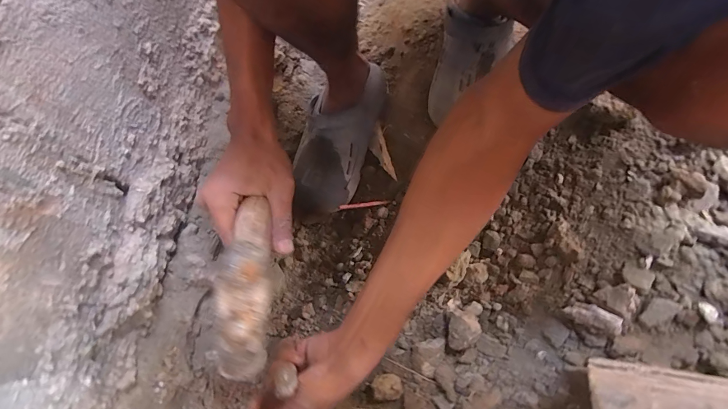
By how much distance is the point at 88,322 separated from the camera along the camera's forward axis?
32.2cm

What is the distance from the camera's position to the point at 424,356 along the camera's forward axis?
405 millimetres

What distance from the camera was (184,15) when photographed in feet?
1.322

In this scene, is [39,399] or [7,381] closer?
[7,381]

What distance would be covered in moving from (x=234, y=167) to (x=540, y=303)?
37.7 cm

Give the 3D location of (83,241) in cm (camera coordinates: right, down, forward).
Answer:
(-24.5, 3.2, 30.6)

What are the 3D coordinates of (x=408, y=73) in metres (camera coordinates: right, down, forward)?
(0.075, -0.222, 0.592)

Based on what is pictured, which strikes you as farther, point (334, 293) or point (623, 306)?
point (334, 293)

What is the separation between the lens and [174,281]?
1.420 ft

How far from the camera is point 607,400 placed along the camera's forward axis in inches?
10.60

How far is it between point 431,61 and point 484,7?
0.106 meters

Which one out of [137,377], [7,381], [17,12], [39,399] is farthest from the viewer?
[137,377]

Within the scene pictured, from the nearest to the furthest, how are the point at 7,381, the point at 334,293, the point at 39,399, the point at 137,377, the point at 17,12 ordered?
the point at 17,12 < the point at 7,381 < the point at 39,399 < the point at 137,377 < the point at 334,293

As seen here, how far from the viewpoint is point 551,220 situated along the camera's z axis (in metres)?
0.441

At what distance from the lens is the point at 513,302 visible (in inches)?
16.97

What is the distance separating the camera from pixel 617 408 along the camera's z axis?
0.264 meters

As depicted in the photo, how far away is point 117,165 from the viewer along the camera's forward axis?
32.8cm

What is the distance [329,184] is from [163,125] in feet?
0.765

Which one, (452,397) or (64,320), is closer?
(64,320)

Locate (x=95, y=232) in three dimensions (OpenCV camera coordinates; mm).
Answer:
(-244, 25, 318)

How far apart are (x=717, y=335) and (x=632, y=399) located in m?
0.157

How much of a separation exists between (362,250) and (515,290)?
0.696ft

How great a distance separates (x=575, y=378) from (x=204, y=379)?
43.6cm
